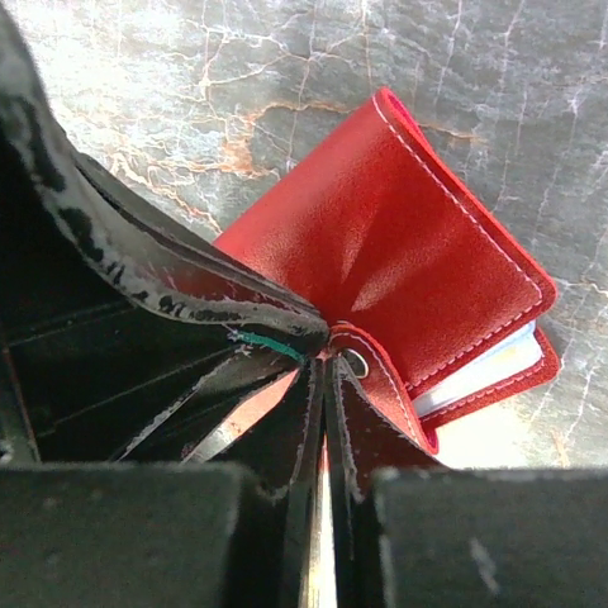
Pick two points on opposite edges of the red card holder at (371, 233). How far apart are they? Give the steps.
True span ~ 8.3 cm
Edges: (300, 164), (510, 393)
Span in pixels = sqrt((510 - 300)**2 + (393 - 164)**2) = 311 px
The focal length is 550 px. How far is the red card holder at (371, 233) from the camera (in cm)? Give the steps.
Depth = focal length * true span / span in pixels = 550 * 8.3 / 311 = 14.7 cm
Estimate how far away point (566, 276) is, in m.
0.137
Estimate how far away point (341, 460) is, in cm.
8.0
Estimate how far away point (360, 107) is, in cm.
13.6
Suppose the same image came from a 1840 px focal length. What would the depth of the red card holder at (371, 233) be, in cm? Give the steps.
Depth = focal length * true span / span in pixels = 1840 * 8.3 / 311 = 49.1 cm
